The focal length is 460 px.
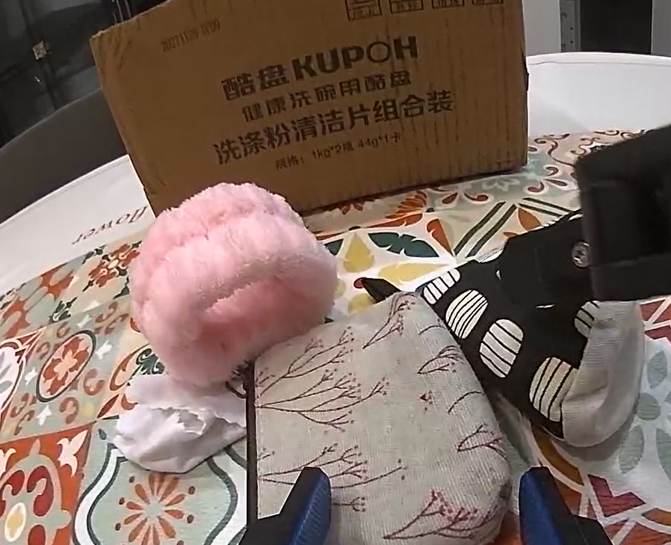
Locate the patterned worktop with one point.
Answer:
(19, 451)

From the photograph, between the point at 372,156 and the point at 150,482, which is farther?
the point at 372,156

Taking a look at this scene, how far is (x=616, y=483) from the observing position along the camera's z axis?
0.108m

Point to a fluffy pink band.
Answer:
(229, 279)

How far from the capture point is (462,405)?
11.5 centimetres

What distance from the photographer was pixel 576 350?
0.329 feet

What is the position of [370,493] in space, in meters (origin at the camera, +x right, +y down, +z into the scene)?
(0.008, 0.058, 0.111)

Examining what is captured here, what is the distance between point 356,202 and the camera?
0.280 m

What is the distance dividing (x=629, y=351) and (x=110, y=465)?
0.198m

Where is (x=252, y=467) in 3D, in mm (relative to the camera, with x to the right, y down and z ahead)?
(-28, 61, 136)

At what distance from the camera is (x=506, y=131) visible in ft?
0.825

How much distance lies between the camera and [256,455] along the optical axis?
0.460 ft

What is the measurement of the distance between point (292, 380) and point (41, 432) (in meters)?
0.155

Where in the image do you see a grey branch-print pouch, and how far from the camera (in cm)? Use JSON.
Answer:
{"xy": [382, 444], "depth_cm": 12.1}

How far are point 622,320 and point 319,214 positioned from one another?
203 millimetres

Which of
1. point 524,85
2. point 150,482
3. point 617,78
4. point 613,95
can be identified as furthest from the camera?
point 617,78

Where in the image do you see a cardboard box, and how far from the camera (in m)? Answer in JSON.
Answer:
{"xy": [326, 78], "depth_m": 0.230}

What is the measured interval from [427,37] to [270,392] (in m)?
0.189

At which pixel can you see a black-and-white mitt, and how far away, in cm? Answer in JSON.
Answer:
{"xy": [527, 339], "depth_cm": 11.6}

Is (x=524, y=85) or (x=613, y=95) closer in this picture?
(x=524, y=85)

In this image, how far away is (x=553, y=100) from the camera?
0.381 meters

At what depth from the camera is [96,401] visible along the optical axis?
0.203 meters
